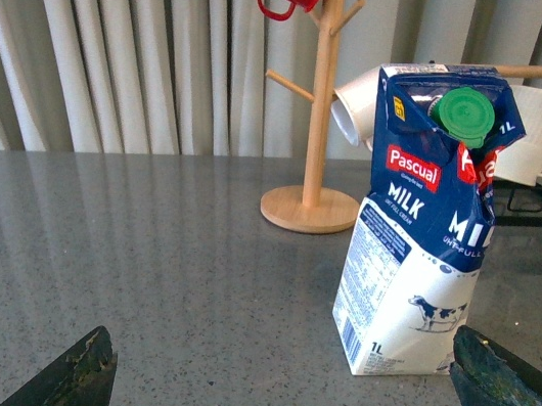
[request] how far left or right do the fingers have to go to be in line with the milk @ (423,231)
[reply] right: 9.6 cm
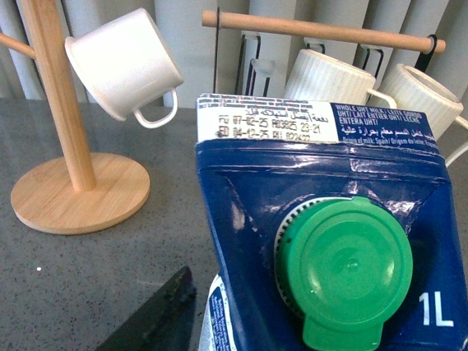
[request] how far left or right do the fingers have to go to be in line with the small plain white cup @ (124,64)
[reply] left: 11.3 cm
